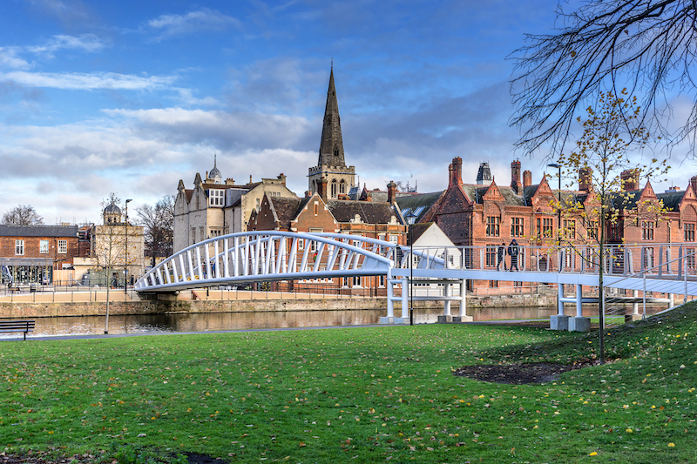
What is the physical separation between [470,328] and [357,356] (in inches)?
444

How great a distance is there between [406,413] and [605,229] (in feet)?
167

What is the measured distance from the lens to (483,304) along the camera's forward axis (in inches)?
2215

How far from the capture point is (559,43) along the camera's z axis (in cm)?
717

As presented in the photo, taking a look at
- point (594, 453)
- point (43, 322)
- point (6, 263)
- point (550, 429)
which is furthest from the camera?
point (6, 263)

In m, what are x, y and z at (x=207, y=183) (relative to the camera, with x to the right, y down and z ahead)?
(-16.70, -5.79, 77.19)

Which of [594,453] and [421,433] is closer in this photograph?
[594,453]

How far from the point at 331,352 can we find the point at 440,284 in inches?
737

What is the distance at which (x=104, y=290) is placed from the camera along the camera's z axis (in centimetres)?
5422

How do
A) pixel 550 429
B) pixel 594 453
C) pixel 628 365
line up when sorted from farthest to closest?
pixel 628 365 → pixel 550 429 → pixel 594 453

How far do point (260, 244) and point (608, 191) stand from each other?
33085 millimetres

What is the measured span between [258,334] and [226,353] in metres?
6.16

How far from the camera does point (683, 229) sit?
71.1m

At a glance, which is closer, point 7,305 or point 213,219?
point 7,305

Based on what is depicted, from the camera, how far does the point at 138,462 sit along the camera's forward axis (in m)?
7.39

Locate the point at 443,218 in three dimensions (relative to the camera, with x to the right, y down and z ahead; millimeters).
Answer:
(9500, -1301, 64750)

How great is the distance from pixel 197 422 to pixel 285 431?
4.54 feet

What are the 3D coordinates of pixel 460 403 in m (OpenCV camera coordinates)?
(1.79, 2.75, 10.42)

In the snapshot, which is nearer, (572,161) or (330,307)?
(572,161)

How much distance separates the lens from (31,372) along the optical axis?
13.6 metres

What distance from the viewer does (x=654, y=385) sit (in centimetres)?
1055

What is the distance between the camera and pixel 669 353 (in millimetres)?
12109

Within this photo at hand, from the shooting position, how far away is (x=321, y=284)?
6062 cm
